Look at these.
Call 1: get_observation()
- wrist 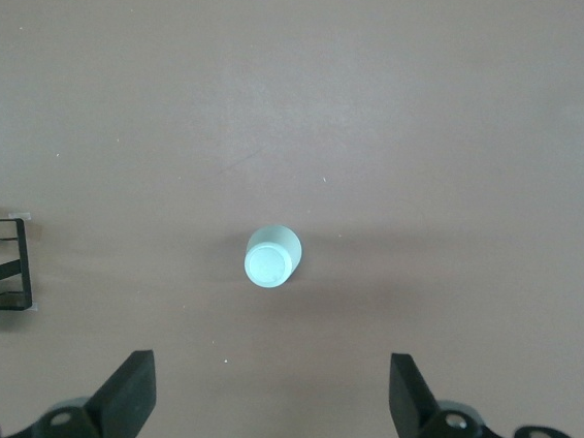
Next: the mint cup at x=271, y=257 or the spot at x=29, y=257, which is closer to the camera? mint cup at x=271, y=257
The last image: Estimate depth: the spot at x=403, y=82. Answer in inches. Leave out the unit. 20.4
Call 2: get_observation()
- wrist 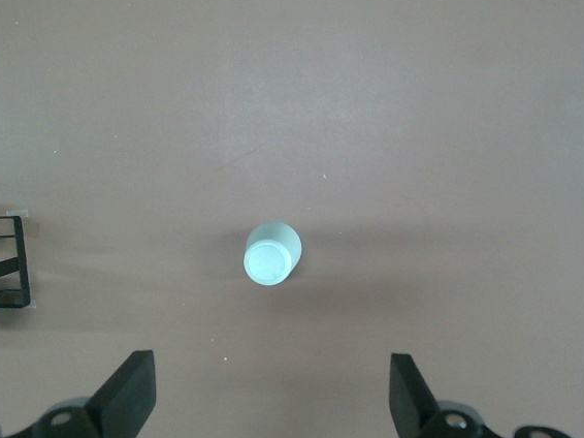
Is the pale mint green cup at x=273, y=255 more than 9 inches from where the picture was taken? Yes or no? Yes.
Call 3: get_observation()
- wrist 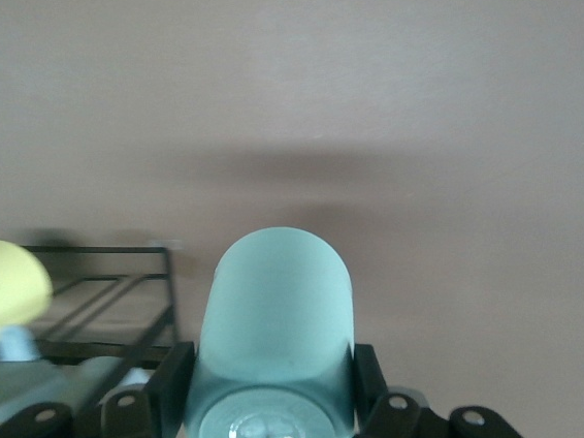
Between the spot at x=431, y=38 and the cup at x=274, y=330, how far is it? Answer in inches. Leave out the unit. 11.5
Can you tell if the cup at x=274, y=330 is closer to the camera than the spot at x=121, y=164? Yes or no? Yes.
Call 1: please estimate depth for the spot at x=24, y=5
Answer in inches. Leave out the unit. 20.9
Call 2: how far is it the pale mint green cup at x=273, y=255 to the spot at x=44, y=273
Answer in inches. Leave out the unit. 13.9
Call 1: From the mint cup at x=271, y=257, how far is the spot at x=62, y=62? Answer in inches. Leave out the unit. 15.3
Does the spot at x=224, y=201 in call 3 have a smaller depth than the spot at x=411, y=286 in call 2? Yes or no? Yes.
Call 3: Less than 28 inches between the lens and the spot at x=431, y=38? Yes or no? Yes.
